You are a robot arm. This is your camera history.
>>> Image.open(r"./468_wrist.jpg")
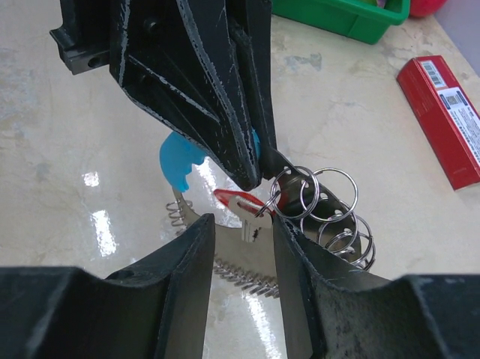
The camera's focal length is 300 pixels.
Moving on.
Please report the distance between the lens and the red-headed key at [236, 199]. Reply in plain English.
160 millimeters from the camera.

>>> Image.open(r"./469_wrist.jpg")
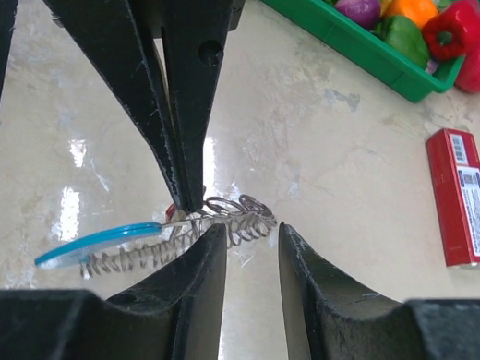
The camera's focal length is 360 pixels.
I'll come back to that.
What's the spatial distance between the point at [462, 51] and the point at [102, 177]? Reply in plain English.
Around 504 millimeters.

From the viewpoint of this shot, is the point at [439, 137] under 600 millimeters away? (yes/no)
Yes.

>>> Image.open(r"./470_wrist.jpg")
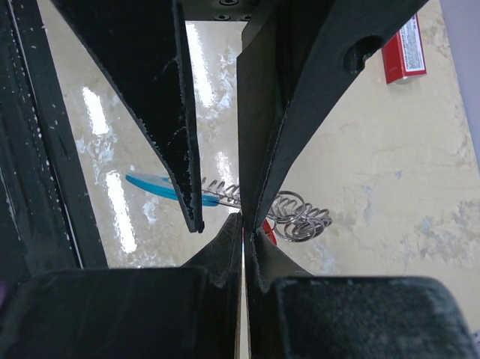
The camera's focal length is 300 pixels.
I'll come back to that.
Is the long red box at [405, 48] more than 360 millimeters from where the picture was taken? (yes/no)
Yes.

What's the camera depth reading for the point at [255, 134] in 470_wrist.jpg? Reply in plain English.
I'd estimate 99 millimeters.

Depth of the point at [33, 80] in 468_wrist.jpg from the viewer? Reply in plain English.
The depth is 370 millimeters.

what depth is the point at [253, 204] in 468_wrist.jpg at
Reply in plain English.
Around 155 millimeters.

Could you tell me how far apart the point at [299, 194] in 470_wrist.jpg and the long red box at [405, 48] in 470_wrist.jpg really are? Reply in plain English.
Looks like 311 millimeters.

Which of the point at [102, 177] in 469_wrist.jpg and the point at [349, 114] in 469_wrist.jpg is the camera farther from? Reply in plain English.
Looks like the point at [349, 114] in 469_wrist.jpg.

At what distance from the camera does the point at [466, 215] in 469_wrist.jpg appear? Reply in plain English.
Maybe 443 millimeters.

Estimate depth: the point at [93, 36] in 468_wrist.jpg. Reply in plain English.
That's 125 millimeters.

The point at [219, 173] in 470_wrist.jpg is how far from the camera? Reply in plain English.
Maybe 481 millimeters.

